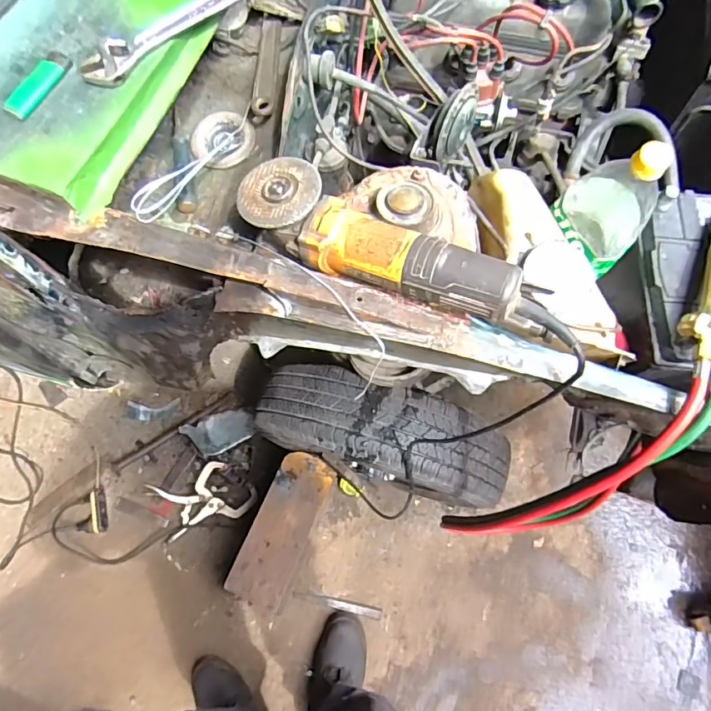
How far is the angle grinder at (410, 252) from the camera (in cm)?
47.9
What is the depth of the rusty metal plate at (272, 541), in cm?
109.5
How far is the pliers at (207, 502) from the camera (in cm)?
132.9
